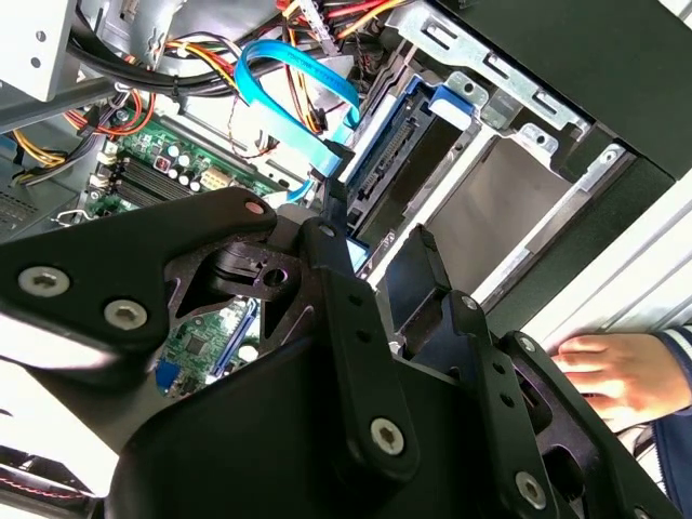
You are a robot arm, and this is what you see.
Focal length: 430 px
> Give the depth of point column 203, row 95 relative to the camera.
~10.5 in
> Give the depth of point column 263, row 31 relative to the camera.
~9.8 in
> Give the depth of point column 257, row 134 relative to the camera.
~12.4 in
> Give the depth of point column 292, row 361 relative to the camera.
~3.1 in
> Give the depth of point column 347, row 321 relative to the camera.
~3.3 in
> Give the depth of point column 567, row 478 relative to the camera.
~3.8 in
